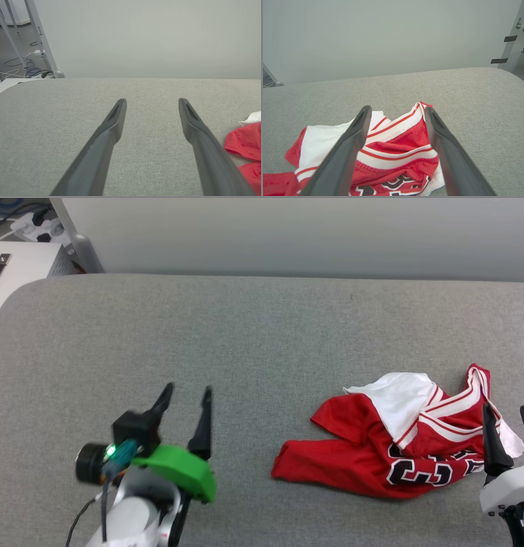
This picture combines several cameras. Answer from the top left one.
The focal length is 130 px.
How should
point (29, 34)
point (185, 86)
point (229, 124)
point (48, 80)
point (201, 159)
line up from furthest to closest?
point (29, 34)
point (48, 80)
point (185, 86)
point (229, 124)
point (201, 159)

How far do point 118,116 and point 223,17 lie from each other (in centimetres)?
65.4

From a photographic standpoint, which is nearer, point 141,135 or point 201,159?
point 201,159

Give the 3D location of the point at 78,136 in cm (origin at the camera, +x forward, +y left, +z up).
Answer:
(26.8, 9.8, -7.3)

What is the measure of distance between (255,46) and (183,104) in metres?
0.756

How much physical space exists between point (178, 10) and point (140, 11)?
152 mm

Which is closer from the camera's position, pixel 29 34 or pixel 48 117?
pixel 48 117

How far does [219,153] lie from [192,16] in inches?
23.78

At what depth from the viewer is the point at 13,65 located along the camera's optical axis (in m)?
1.350

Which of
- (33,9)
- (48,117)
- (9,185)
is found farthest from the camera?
(33,9)

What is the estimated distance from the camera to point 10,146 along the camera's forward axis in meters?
0.260

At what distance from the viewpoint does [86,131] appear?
27.4cm

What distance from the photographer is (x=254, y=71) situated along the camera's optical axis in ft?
2.041

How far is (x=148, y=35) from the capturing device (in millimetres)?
565

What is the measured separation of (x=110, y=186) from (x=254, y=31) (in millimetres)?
777

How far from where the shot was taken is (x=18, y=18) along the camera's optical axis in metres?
2.341

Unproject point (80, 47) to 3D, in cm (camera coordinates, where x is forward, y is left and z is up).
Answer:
(63.6, 23.1, 23.6)

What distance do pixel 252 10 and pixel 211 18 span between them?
171mm

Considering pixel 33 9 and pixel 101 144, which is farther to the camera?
pixel 33 9

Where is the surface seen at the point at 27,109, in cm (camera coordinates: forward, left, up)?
(33.5, 23.9, -2.7)

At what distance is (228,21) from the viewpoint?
48.9 cm

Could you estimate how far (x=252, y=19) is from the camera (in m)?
0.471

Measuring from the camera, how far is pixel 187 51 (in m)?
0.592
